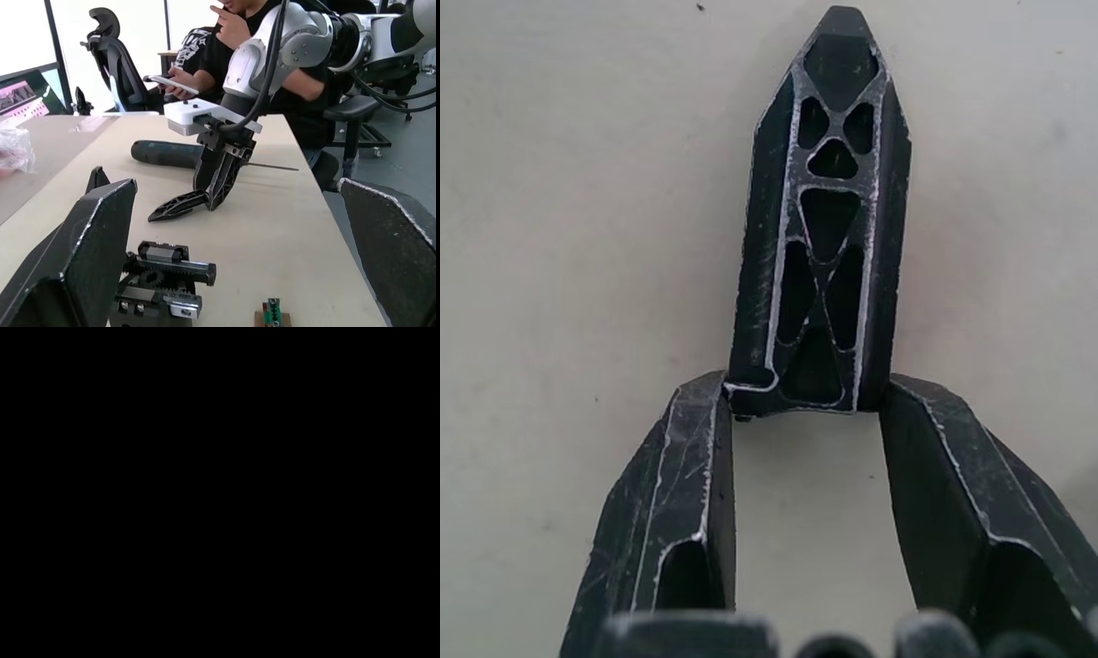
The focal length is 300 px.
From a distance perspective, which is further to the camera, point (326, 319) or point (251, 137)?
point (251, 137)

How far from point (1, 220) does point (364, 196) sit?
41.3 cm

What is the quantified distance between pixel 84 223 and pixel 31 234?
33.0 cm

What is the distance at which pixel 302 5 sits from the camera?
1.065 ft

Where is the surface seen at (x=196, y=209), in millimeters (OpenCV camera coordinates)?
(-27, 55, 370)

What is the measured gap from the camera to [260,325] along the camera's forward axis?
0.23 m

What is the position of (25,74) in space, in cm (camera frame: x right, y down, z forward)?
(-68.7, -31.9, 106.2)

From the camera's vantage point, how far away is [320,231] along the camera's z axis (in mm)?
329

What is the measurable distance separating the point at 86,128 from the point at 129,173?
0.28 meters

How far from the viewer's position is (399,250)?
70 millimetres

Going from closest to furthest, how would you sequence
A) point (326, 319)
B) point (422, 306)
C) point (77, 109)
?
point (422, 306) < point (326, 319) < point (77, 109)

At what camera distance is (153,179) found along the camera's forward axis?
1.460 ft

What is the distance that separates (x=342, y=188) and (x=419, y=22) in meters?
0.30

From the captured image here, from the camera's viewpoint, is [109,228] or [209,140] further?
[209,140]

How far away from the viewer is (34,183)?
17.29 inches

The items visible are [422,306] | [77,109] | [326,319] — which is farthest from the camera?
[77,109]

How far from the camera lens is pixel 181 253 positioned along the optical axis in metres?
0.21

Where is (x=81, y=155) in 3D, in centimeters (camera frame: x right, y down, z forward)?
(-24.3, -1.5, 53.2)

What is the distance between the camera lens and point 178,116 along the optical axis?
12.34 inches

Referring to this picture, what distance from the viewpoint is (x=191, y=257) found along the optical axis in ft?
0.98

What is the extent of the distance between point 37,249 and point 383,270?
8.2 centimetres

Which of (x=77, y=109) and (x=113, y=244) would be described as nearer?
(x=113, y=244)

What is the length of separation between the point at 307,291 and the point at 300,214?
115 mm
